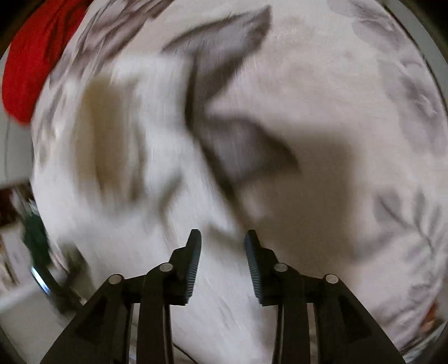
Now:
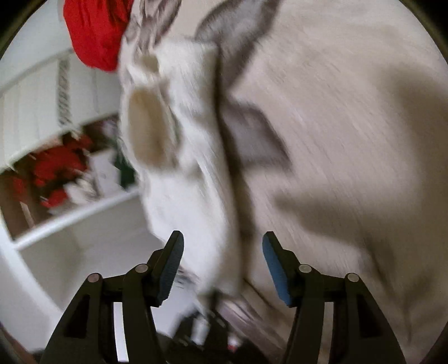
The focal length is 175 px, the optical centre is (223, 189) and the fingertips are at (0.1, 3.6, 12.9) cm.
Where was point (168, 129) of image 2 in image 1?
[128, 147]
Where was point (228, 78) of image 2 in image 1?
[206, 92]
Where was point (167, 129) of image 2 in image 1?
[126, 146]
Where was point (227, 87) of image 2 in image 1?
[204, 101]
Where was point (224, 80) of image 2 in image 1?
[200, 95]
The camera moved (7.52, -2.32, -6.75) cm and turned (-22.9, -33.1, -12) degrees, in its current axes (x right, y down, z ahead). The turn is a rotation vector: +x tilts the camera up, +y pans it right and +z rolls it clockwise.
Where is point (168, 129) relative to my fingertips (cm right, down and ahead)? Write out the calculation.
In image 1: (128, 147)
Lens distortion: large, but it has little effect on this depth
Corrected for the turn = (128, 147) rotated by (22.9, 33.1, 12) degrees = (250, 59)
Parallax in x = 250 - 168 = 82 px
Pixels from centre = 250 - 223 = 27 px
Depth = (focal length · move right - pixels from centre · move ahead) / parallax = (175 · 7.52 - 27 · (-6.75)) / 82 = (1316 - (-182.25)) / 82 = 1498.25 / 82 = 18.3 cm
Right of the camera ≈ -6.2 cm
Down from the camera ≈ -6.8 cm
From the fingertips = (right, down, depth) - fingertips = (-6.2, -6.8, 18.3) - (0.1, 3.6, 12.9) = (-6.3, -10.4, 5.4) cm
Between the fingers? no
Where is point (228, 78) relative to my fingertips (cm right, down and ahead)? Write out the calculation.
In image 1: (206, 92)
Lens distortion: large, but it has little effect on this depth
Corrected for the turn = (206, 92) rotated by (22.9, 33.1, 12) degrees = (384, -65)
Parallax in x = 384 - 228 = 156 px
Pixels from centre = 384 - 223 = 161 px
Depth = (focal length · move right - pixels from centre · move ahead) / parallax = (175 · 7.52 - 161 · (-6.75)) / 156 = (1316 - (-1086.75)) / 156 = 2402.75 / 156 = 15.4 cm
Right of the camera ≈ 0.5 cm
Down from the camera ≈ -11.5 cm
From the fingertips = (right, down, depth) - fingertips = (0.5, -11.5, 15.4) - (0.1, 3.6, 12.9) = (0.4, -15.1, 2.5) cm
Between the fingers? no
